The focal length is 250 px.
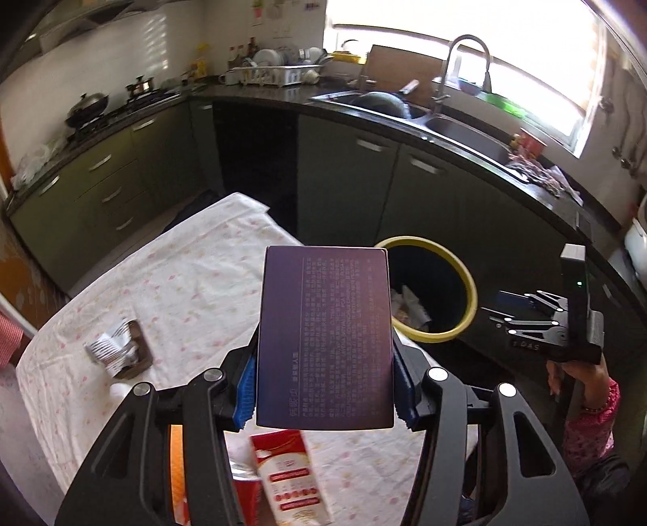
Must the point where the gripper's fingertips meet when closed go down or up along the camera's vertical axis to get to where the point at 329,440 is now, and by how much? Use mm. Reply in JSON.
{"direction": "down", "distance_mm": 152}

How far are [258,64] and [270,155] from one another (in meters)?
0.686

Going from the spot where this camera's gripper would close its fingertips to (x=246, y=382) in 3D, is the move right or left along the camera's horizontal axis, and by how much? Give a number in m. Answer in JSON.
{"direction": "left", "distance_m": 0.026}

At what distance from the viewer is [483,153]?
0.764m

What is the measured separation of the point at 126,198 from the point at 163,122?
49.2 centimetres

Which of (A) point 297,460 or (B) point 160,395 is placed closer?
(B) point 160,395

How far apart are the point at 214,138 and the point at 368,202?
96.5cm

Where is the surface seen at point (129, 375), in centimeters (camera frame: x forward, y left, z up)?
(21.9, 24.0, -13.6)

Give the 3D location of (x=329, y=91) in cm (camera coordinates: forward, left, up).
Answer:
(92.7, -3.8, 79.6)

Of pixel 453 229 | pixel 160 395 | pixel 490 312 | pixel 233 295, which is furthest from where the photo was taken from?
pixel 453 229

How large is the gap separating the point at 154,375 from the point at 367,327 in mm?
297

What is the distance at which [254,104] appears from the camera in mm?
854

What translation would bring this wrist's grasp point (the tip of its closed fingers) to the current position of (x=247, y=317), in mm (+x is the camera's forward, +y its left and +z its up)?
(180, 95, -32)

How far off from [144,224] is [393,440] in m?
1.700

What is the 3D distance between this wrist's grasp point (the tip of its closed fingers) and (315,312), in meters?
0.041

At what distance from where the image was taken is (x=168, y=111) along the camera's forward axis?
1.018 m

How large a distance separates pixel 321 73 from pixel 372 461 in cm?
156.4

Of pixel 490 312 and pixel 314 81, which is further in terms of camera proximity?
pixel 314 81

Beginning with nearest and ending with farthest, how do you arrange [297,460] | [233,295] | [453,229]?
[297,460] < [233,295] < [453,229]

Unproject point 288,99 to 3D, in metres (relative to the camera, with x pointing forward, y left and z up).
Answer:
(0.788, 0.124, 0.636)

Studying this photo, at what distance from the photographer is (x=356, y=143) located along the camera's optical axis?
717 millimetres

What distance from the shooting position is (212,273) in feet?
1.153

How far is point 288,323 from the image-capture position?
3.59 inches

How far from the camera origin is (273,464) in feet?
0.566

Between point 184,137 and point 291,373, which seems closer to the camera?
point 291,373

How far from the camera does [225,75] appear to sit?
3.576 feet

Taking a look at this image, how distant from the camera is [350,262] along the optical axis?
0.333 feet
